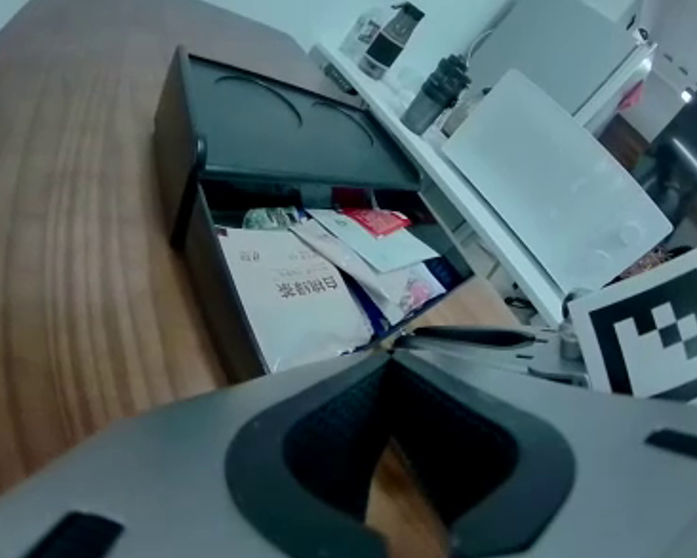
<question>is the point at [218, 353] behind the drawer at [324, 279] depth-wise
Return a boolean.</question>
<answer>False</answer>
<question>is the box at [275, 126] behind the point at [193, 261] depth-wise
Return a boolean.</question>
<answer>True</answer>
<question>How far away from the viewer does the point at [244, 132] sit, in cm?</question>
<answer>18.1 cm</answer>
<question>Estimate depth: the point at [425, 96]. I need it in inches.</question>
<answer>21.3 in</answer>
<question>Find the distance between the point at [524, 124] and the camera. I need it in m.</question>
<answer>0.447 m</answer>
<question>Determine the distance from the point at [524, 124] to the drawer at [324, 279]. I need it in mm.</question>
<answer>526 mm</answer>
